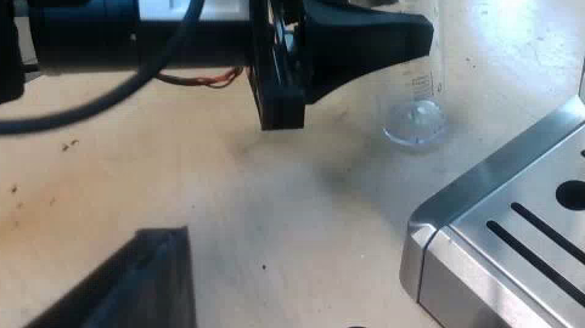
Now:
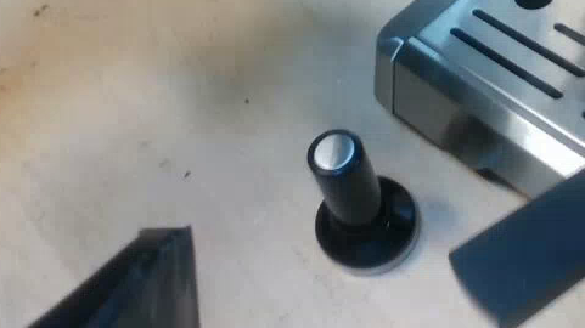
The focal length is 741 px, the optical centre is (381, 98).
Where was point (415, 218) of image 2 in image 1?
out of view
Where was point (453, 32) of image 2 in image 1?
[489, 225]
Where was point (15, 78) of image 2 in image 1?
[32, 214]
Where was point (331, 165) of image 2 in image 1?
out of view
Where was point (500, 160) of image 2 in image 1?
out of view
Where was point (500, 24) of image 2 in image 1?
[539, 222]
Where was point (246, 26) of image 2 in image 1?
[273, 183]
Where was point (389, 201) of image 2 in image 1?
out of view
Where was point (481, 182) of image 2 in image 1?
out of view
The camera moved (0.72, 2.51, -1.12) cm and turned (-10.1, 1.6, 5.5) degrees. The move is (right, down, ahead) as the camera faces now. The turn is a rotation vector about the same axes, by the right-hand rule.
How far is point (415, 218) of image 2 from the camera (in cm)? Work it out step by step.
In image 1: out of view, so can't triangulate
Depth ≈ 35.7 cm
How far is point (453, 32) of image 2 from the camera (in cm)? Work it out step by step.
In image 1: (489, 225)
Lens distortion: small
Corrected for the turn = (489, 225) rotated by (10.1, -1.6, -5.5) degrees = (472, 83)
Shift in y = 83 - 32 = 51 px
Pixels from centre = 83 - 98 = -15 px
Depth = (focal length * move down - pixels from centre * move ahead) / shift = (741 * 2.51 - (-15) * (-1.12)) / 51 = (1859.91 - 16.8) / 51 = 1843.11 / 51 = 36.1 cm
